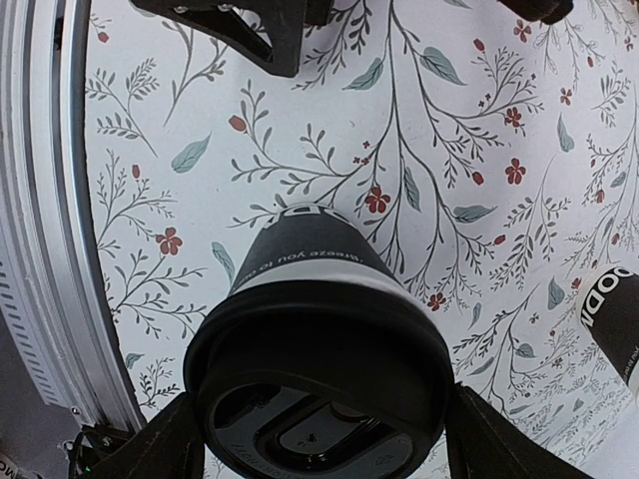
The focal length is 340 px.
The estimated depth of the spot at 439,108 from the camera is 7.0 inches.
As for the spot at 538,406 and the spot at 555,313, the farther away is the spot at 538,406.
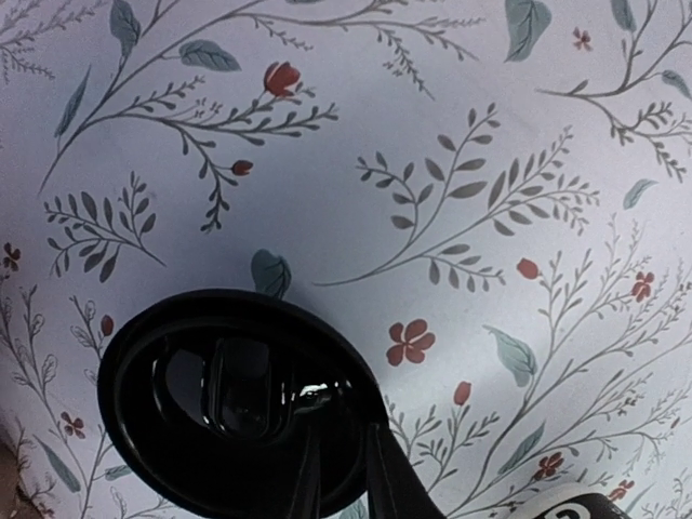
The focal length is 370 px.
The estimated depth of the spot at 444,248 from the camera is 4.5 inches.
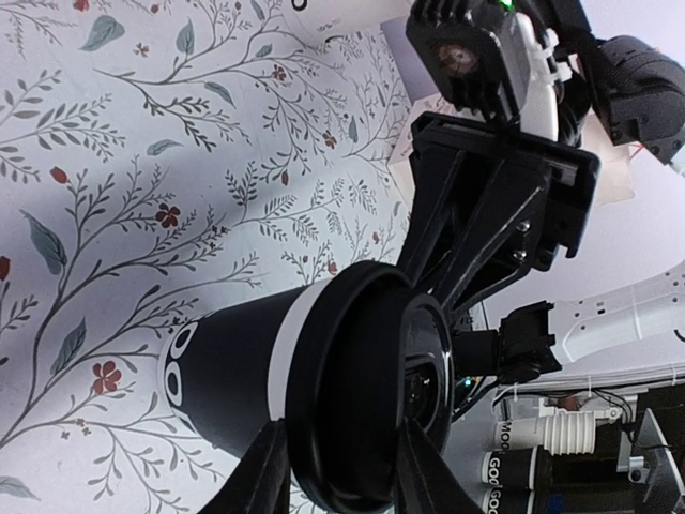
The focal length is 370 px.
The estimated depth of the spot at 621,391 from the camera is 21.1 inches.
